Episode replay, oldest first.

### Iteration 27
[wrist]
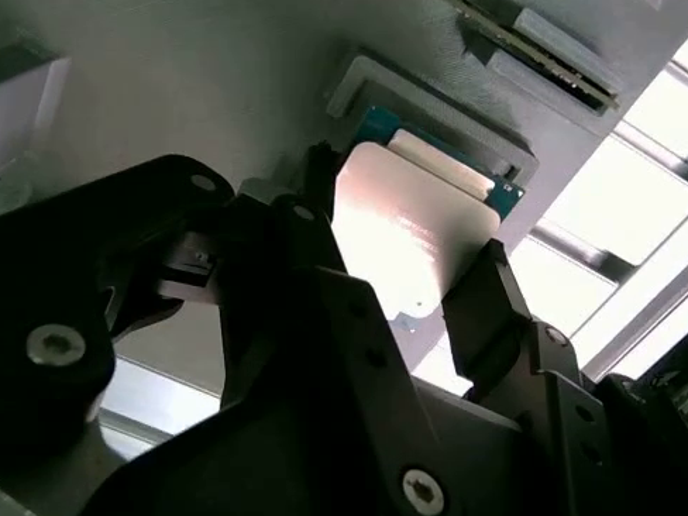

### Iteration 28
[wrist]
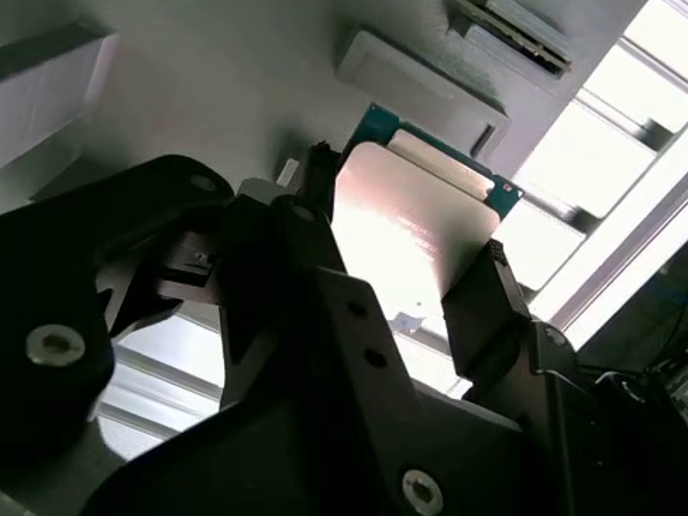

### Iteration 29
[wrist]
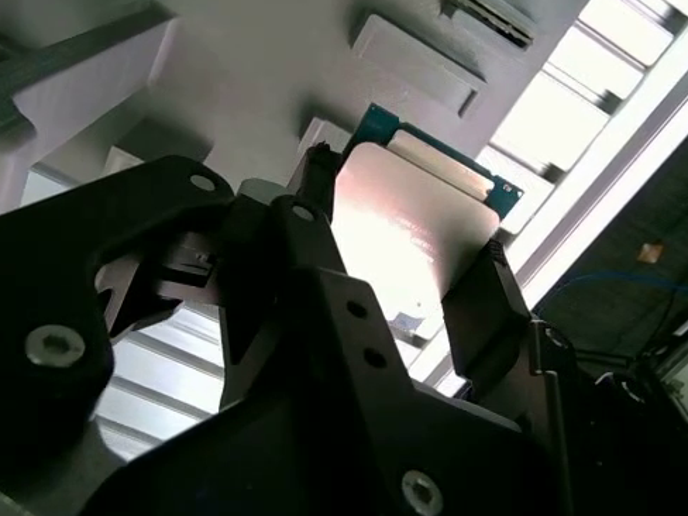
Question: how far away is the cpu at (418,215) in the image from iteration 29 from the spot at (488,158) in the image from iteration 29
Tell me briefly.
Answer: Looks like 5.2 in.

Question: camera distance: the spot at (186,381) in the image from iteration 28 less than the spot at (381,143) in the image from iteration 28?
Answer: no

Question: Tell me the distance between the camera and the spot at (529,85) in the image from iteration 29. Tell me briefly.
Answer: It's 9.6 in away.

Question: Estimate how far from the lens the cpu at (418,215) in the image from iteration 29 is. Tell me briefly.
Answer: Somewhere near 5.7 in.

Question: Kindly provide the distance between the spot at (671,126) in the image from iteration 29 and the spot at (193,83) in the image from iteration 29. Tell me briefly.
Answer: It's about 8.5 in.

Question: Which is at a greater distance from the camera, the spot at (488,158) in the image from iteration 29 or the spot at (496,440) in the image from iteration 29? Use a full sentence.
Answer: I think the spot at (488,158) in the image from iteration 29.

